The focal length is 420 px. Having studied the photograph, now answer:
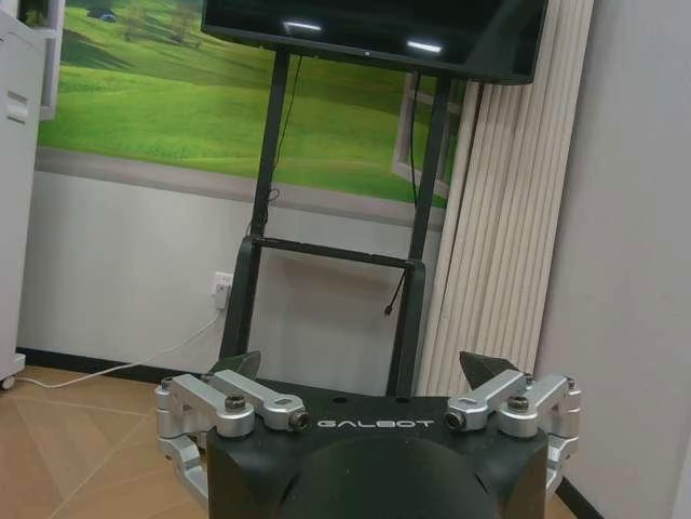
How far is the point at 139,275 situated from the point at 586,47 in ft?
5.547

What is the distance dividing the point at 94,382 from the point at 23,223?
0.582 meters

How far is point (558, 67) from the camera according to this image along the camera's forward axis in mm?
1308

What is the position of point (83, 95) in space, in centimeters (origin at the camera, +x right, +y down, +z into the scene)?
(-87.1, -56.9, 141.9)

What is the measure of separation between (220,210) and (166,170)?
22.9cm

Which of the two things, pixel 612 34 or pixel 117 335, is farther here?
pixel 117 335

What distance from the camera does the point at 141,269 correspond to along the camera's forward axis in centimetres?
148.2

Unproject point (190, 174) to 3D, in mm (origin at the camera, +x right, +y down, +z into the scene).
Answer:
(-516, -306, 1453)

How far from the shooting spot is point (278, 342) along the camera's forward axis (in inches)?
59.77

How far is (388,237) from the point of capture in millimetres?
1490

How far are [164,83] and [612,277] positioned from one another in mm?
1505

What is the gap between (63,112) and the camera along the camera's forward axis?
4.667ft

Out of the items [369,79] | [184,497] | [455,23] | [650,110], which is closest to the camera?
[184,497]

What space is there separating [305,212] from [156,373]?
30.71 inches

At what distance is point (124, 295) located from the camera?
4.885 feet

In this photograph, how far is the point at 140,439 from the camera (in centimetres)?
115.7

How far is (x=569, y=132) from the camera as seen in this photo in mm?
1321

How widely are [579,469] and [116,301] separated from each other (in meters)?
1.554

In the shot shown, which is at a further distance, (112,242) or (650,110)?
(112,242)

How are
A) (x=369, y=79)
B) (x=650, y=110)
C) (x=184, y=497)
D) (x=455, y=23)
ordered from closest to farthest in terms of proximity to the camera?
(x=184, y=497), (x=650, y=110), (x=455, y=23), (x=369, y=79)

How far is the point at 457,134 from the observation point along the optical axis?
1439mm

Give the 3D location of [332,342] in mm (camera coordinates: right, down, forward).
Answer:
(-29, 284, 1523)

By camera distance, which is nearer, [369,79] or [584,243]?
[584,243]
